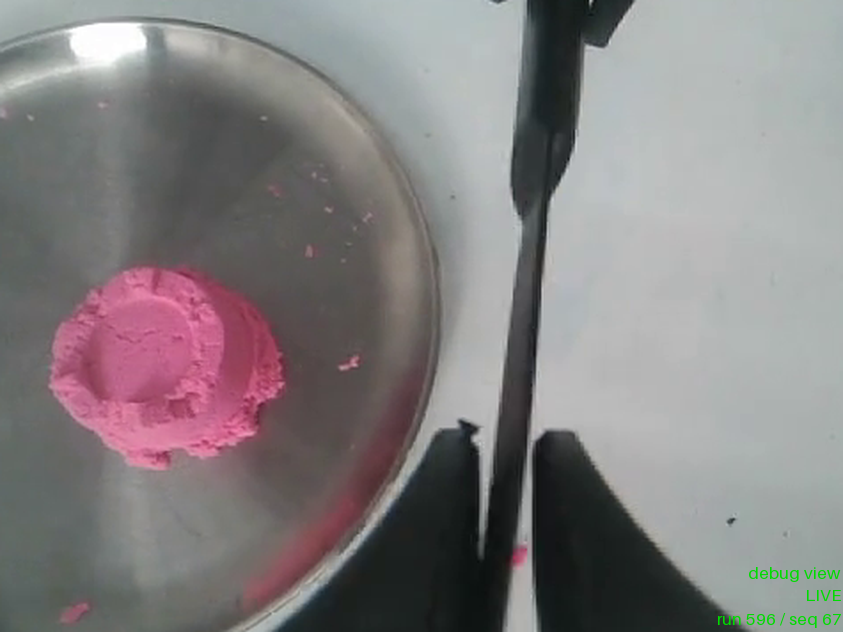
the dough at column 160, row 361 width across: 3 inches.
